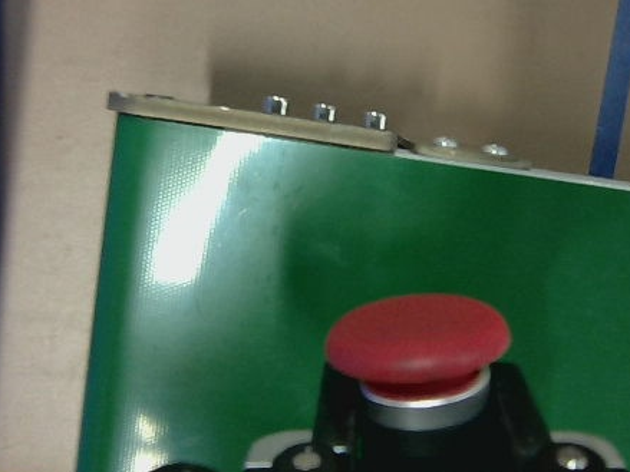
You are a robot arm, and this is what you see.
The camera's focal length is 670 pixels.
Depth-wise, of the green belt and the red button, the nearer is the red button.
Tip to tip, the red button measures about 4.0 cm.
